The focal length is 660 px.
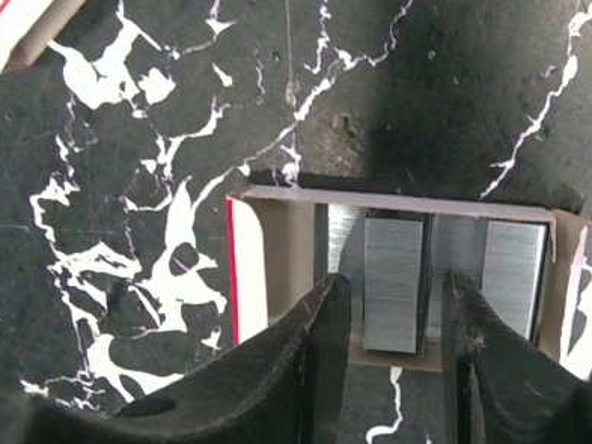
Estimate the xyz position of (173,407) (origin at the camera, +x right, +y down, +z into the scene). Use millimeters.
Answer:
(-13, 21, 77)

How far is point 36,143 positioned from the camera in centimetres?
16.4

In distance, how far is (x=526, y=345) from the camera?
9.4cm

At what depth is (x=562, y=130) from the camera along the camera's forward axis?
12.9 cm

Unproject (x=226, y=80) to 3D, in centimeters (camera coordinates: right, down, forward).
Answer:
(-1.4, -3.0, 14.5)

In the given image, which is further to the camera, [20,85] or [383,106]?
[20,85]

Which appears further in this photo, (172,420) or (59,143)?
(59,143)

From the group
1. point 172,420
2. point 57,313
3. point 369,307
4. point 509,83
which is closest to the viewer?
point 172,420

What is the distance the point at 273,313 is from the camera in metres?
0.152

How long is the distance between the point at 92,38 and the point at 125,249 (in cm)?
5.0

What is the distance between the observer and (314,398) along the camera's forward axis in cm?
10.3

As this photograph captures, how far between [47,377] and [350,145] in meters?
0.107

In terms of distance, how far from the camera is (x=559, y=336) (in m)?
0.138

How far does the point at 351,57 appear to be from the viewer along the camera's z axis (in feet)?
0.446

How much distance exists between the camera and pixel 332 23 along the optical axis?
0.134m

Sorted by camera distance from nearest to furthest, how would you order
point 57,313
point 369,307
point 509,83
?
point 509,83 → point 369,307 → point 57,313

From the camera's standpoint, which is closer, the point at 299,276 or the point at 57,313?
the point at 299,276

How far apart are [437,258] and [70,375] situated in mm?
106

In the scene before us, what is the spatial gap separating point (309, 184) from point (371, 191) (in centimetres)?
1.4

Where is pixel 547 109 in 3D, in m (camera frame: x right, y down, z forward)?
(0.052, -0.024, 0.128)

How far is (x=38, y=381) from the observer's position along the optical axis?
19.2 centimetres
